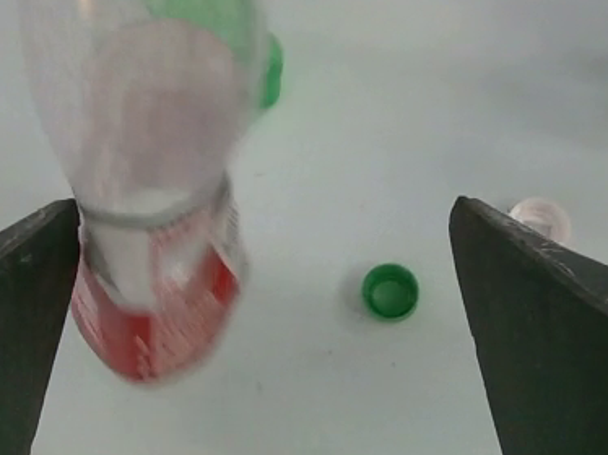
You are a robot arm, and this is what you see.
[request] To push the white cap at (538,215) away from the green cap at (387,288), should I put my hand on the left or right side of the white cap at (538,215), as seen from the camera? Return JSON.
[reply] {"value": "left"}
[request] If the gripper were directly over the white cap at (538,215) but should be over the green cap at (387,288), which way should it shift to correct the error, right or left? Return JSON.
[reply] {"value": "left"}
